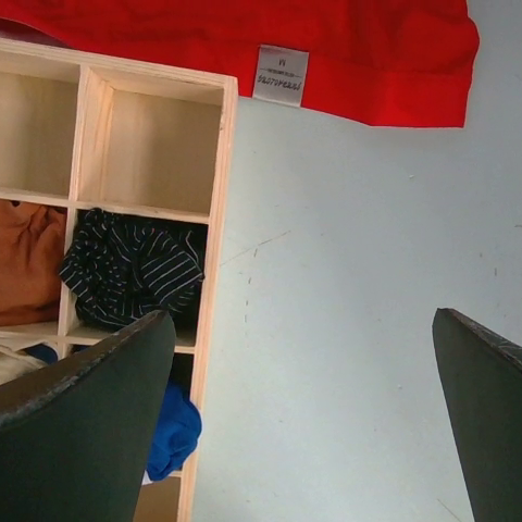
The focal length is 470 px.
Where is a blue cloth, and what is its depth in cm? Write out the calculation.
Location: (176, 434)
Edge pixels: (166, 476), (186, 397)
Size in pixels = √((186 − 166)² + (476 − 397)²) = 81 px
True size ≈ 4.6 cm
Distance from the camera = focal length × true size ÷ size in pixels = 470 × 4.6 ÷ 81 = 26.7 cm
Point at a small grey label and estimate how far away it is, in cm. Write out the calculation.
Location: (282, 62)
Edge pixels: (276, 102), (285, 49)
Size in pixels = √((285 − 276)² + (102 − 49)²) = 54 px
True size ≈ 3.3 cm
Distance from the camera = focal length × true size ÷ size in pixels = 470 × 3.3 ÷ 54 = 28.7 cm
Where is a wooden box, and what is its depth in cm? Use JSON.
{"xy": [125, 157], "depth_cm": 29.9}
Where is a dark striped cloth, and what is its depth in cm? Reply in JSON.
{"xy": [132, 269], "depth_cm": 25.0}
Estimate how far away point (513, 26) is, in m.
0.326
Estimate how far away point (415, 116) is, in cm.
30.5
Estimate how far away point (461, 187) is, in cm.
33.4
